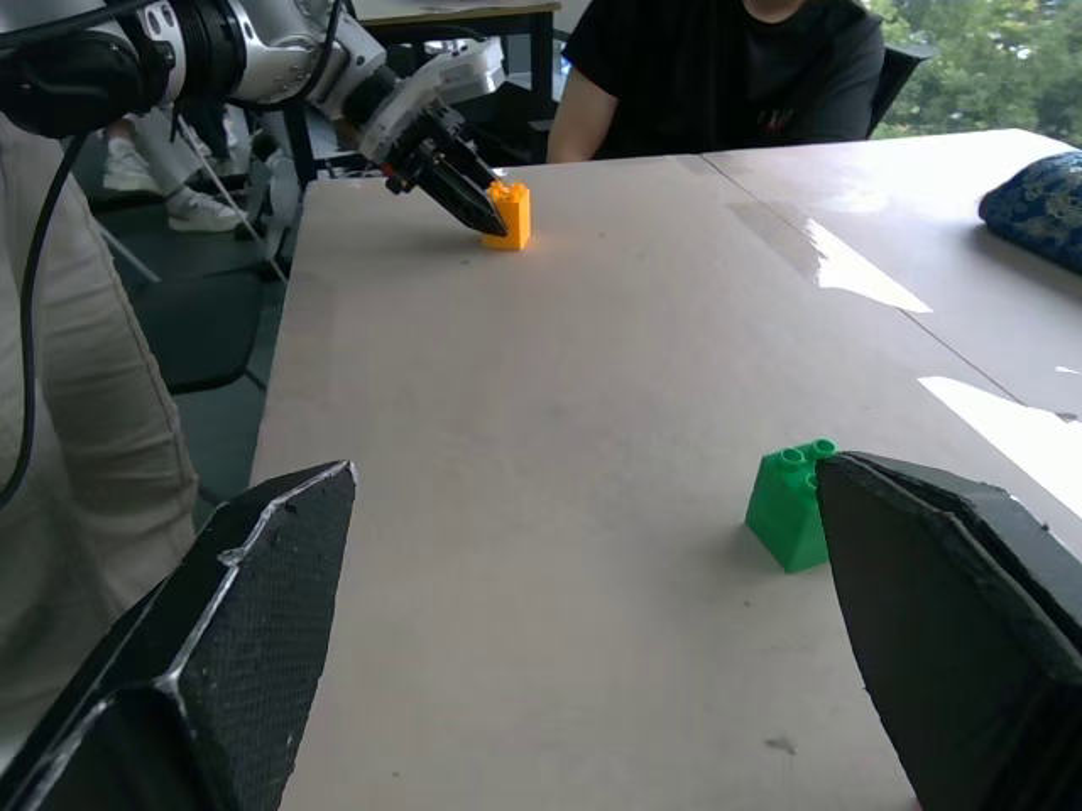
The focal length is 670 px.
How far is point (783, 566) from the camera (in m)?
0.25
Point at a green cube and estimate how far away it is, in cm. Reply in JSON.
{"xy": [783, 519], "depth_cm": 24.1}
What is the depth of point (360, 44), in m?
0.43
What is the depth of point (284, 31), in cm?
39.3
